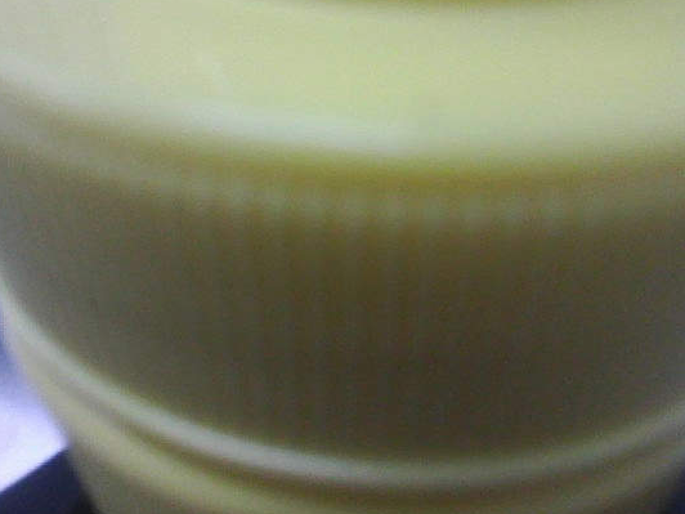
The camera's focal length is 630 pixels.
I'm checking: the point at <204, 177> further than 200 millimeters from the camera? No
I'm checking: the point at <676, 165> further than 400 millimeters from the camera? No
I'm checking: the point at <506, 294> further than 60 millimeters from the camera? Yes
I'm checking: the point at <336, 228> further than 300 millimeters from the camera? No
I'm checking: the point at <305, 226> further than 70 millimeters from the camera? Yes
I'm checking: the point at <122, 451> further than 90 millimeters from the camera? No
